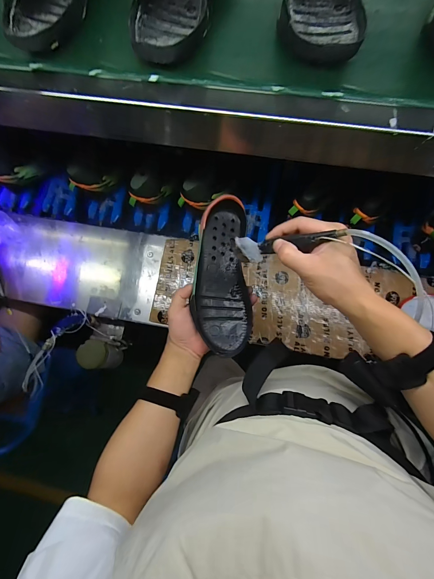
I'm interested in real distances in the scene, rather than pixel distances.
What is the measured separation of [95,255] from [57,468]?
84.4cm

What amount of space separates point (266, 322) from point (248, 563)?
0.526 m

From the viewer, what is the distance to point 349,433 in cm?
31.0

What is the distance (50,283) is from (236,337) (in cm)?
53.5

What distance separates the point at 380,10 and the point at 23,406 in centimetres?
113.2

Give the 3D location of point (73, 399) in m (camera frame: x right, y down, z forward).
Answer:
(-0.516, 0.397, 1.011)

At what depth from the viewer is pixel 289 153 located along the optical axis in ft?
2.361

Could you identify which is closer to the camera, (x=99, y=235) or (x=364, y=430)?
(x=364, y=430)

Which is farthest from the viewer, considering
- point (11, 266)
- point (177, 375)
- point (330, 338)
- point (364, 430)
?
point (11, 266)

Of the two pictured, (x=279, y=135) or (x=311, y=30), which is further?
(x=279, y=135)

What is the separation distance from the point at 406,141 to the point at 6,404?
4.017 feet

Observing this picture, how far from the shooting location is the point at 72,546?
0.265 meters

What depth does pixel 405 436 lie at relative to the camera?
0.361 metres

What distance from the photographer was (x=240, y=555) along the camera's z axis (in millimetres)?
167

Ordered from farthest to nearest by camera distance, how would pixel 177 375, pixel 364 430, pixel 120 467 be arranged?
pixel 177 375 > pixel 120 467 > pixel 364 430

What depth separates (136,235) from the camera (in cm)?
72.7

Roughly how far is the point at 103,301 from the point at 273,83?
0.574 metres

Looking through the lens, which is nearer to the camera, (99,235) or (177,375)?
(177,375)

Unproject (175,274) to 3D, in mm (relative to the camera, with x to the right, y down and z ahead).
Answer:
(-104, -37, 706)

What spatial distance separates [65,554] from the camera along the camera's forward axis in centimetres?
25.6

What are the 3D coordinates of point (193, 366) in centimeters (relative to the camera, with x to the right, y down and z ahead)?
(-3.8, 12.8, 46.3)

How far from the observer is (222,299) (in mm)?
481

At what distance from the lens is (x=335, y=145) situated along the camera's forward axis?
2.259ft
